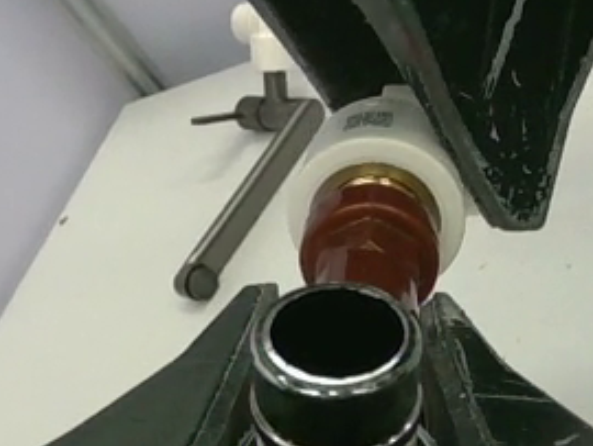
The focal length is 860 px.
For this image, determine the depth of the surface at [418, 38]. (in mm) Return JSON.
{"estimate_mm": 160}
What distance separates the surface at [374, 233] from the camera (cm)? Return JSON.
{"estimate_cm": 15.9}
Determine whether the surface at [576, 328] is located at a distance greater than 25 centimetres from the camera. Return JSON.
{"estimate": true}
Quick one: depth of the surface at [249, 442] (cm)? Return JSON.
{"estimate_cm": 10.2}
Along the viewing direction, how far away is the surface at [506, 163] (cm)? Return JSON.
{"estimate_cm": 18.2}
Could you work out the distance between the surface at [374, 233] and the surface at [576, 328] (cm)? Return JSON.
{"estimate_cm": 30.3}
